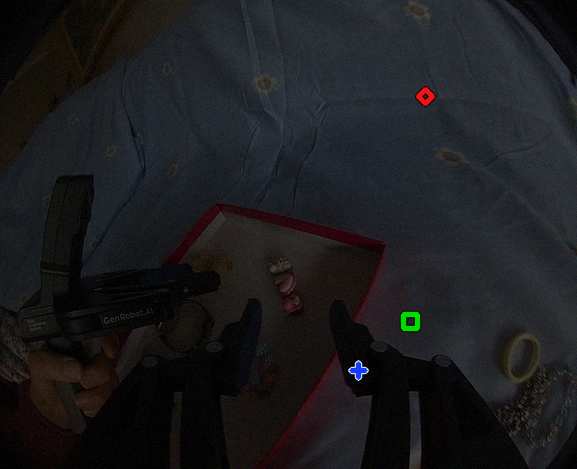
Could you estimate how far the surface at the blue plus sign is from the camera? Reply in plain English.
In camera coordinates, the surface at the blue plus sign has a depth of 7.0 cm.
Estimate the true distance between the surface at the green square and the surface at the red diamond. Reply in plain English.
The distance from the surface at the green square to the surface at the red diamond is 32.1 cm.
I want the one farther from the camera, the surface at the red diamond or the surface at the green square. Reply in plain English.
In this photo, of the surface at the red diamond and the surface at the green square, the more distant one is the surface at the red diamond.
